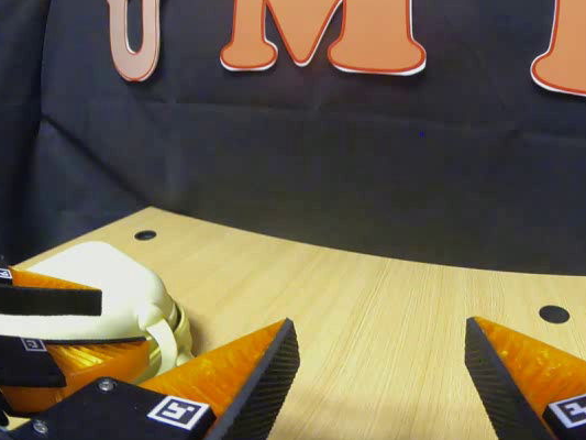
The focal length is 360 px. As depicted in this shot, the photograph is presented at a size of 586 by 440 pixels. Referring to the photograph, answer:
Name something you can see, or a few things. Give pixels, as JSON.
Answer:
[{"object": "suitcase", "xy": [110, 279]}]

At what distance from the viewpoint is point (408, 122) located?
0.503 metres

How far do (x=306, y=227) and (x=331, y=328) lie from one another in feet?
0.859

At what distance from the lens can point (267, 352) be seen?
132mm

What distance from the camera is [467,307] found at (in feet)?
1.654

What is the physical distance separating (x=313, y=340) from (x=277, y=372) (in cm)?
37.2

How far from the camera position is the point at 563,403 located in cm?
6.3

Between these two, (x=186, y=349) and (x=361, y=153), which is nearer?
(x=186, y=349)

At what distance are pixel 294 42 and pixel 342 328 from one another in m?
0.514

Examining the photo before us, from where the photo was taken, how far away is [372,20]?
1.444ft

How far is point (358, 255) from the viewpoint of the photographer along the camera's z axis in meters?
0.681

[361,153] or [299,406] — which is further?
[361,153]

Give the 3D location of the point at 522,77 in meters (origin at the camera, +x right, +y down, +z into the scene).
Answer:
(0.317, -0.226, 0.383)

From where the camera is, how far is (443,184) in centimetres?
53.0

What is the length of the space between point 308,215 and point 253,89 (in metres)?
0.286

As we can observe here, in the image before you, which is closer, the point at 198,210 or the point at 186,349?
the point at 186,349

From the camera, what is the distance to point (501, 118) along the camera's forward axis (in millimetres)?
430

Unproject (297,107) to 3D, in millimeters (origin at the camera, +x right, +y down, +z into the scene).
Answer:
(2, -215, 575)
